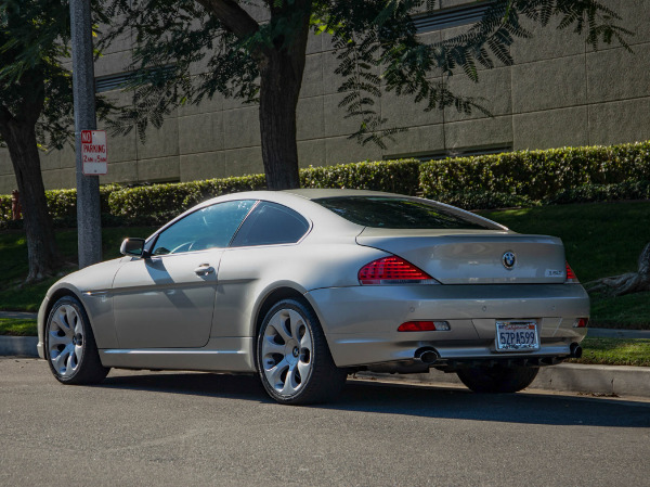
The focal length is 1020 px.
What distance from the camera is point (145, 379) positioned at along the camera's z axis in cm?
894

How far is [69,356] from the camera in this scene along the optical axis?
8.47 meters

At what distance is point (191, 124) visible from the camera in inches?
1069

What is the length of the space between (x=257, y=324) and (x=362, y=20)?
6569mm

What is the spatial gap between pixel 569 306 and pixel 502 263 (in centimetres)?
56

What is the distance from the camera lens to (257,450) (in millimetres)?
5250

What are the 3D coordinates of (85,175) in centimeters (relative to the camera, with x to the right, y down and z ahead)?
(-279, -79, 1185)

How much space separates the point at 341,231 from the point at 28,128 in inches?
578

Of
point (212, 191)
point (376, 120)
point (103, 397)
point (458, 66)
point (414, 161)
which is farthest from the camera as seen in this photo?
point (212, 191)

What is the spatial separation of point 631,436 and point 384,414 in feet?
5.03

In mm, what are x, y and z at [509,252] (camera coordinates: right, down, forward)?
(1190, 56, 6570)

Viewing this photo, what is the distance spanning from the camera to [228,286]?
7176 mm

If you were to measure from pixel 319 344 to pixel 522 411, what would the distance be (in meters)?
1.36

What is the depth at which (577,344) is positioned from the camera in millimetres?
6820

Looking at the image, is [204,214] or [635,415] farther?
[204,214]

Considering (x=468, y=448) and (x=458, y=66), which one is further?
(x=458, y=66)

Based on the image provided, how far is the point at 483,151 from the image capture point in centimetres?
2161

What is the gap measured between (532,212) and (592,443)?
12.1m

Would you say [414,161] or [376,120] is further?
[414,161]

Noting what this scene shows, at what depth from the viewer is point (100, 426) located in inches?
240

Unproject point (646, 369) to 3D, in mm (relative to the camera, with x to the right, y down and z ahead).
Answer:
(2322, 908, 7371)

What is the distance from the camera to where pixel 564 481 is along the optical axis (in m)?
4.50

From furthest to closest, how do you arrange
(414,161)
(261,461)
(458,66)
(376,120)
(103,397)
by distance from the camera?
(414,161) → (376,120) → (458,66) → (103,397) → (261,461)
